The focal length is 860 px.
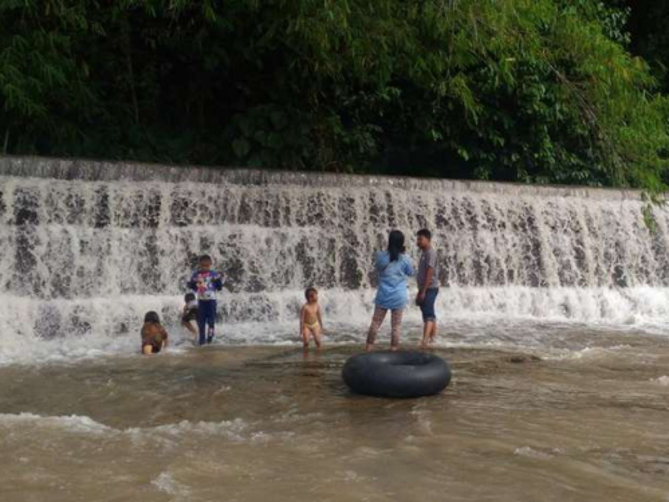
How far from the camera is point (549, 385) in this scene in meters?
7.17

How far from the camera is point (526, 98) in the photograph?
17.1 metres

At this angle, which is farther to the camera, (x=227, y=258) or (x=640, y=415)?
(x=227, y=258)

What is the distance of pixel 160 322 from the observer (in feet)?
30.8

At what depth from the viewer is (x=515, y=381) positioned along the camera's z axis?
7.30 m

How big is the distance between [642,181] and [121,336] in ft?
21.0

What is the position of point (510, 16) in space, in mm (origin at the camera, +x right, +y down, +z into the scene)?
(1921, -2561, 9494)

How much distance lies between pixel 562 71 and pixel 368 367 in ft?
20.6

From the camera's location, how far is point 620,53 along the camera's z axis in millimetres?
10761

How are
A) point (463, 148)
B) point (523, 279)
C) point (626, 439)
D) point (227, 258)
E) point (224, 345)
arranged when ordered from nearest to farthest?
point (626, 439) < point (224, 345) < point (227, 258) < point (523, 279) < point (463, 148)

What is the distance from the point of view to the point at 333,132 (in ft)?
49.6

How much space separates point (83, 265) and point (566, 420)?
6.12m

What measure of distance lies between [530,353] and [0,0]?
748cm

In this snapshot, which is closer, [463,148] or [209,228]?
[209,228]

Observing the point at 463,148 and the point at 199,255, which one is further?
the point at 463,148

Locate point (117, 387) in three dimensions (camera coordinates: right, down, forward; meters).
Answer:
(-1.75, 1.10, 6.92)

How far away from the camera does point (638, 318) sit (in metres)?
12.4

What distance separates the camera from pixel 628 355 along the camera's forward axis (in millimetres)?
8954

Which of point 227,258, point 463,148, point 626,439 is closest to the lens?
point 626,439

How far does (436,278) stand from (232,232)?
3111mm

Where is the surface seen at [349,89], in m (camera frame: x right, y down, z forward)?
(0.27, -3.01, 16.07)

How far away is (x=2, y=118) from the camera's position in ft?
42.3

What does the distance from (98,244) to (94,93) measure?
4430 millimetres
